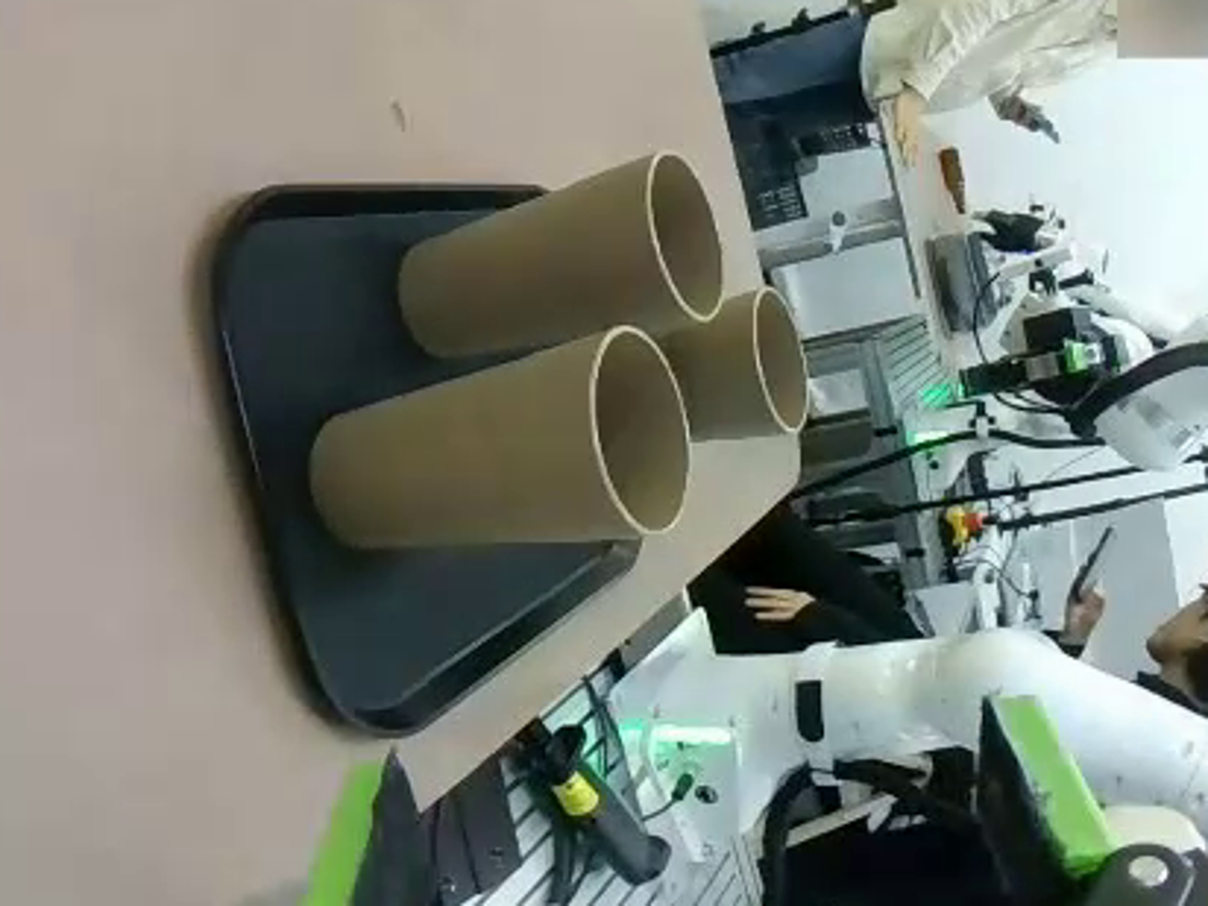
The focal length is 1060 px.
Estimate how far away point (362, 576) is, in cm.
47.4
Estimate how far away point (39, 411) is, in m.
0.326
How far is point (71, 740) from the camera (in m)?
0.309
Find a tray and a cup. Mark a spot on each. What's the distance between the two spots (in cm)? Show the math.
Tray: at (394, 631), depth ≈ 48.8 cm
Cup: at (617, 250), depth ≈ 48.5 cm
Offset in the image plane ≈ 21.4 cm
Depth offset = 48.8 - 48.5 = 0.3 cm
Total distance = √(offset in the image plane² + depth offset²) = √(21.4² + 0.3²) = 21.4 cm
